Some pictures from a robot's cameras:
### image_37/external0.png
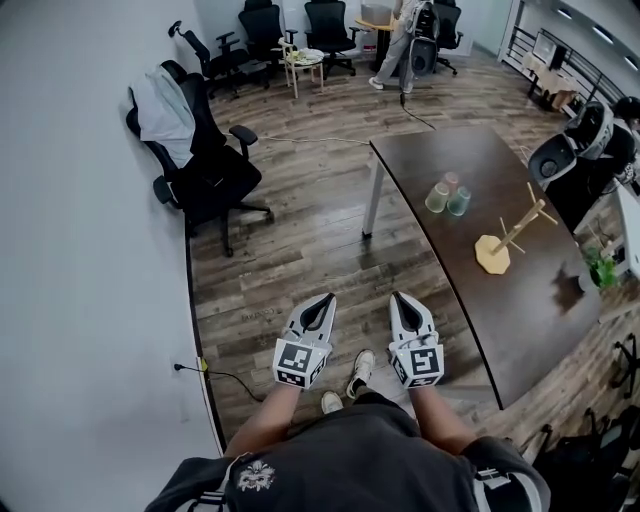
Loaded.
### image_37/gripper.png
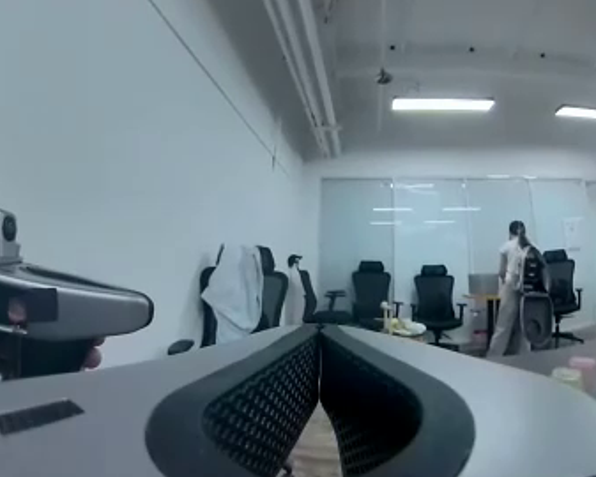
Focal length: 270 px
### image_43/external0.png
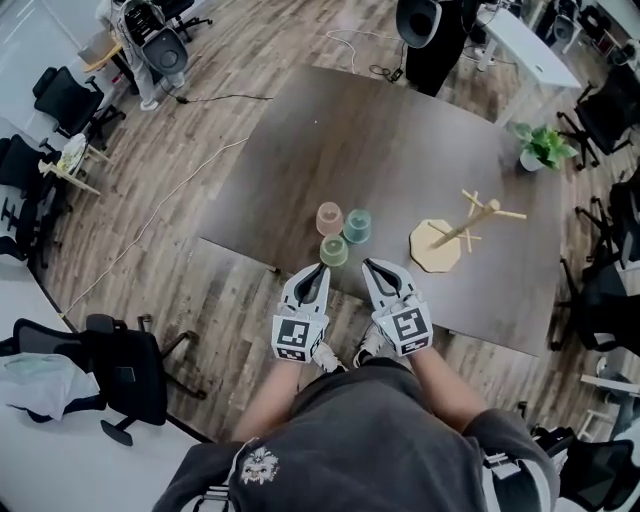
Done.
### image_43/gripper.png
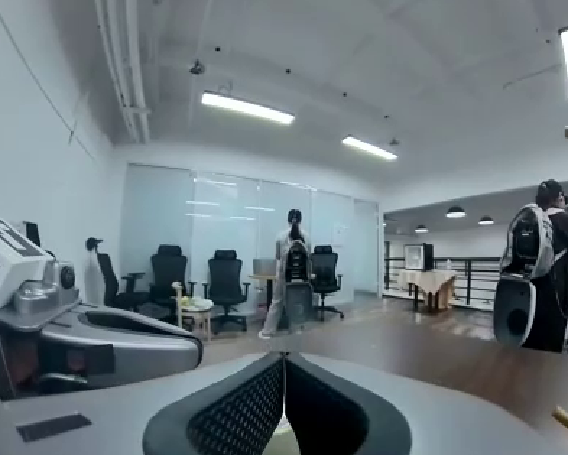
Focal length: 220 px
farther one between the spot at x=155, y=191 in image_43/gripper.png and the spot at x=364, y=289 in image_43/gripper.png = the spot at x=364, y=289 in image_43/gripper.png
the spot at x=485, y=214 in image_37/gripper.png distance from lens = 10.9ft
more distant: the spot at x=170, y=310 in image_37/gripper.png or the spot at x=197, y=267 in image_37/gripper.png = the spot at x=197, y=267 in image_37/gripper.png
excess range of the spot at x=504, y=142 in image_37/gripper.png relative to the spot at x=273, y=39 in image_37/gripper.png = 2.9ft
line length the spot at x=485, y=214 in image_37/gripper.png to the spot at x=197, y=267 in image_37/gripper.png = 12.3ft
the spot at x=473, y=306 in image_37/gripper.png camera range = 10.4ft
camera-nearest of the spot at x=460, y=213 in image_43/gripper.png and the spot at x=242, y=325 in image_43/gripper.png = the spot at x=242, y=325 in image_43/gripper.png
